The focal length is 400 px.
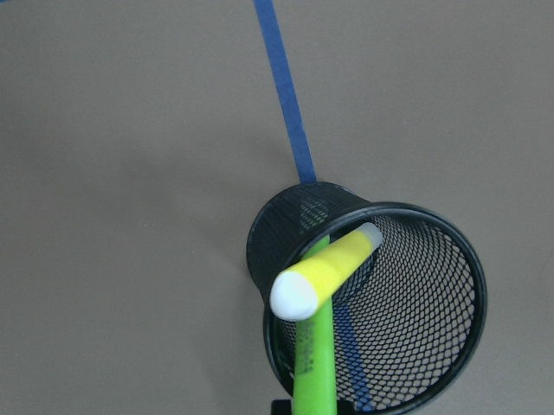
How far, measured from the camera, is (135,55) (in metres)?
0.207

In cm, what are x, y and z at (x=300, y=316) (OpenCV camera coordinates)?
(0.7, 3.4, 12.1)

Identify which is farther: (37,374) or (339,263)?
(37,374)

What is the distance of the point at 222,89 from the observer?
0.717 feet

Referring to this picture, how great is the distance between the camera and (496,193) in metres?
0.262

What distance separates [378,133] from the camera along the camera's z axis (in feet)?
0.786

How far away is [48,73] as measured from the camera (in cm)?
20.1

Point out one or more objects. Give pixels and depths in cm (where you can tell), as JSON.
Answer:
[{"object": "green pen", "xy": [313, 364], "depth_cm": 13.4}, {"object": "yellow pen", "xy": [328, 272], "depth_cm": 13.5}, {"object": "cup", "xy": [467, 286]}]

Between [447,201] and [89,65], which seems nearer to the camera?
[89,65]

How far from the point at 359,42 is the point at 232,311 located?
0.175m

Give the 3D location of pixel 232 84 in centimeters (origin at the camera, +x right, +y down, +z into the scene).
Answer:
(-2.5, -6.7, 21.9)

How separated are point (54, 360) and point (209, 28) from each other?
205 mm

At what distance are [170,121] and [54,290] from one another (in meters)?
0.114

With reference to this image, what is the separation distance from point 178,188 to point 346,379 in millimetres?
136

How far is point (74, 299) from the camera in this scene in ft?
0.734

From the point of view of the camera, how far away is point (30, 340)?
0.223 metres

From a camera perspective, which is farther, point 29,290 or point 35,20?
point 29,290

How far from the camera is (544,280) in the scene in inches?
11.09
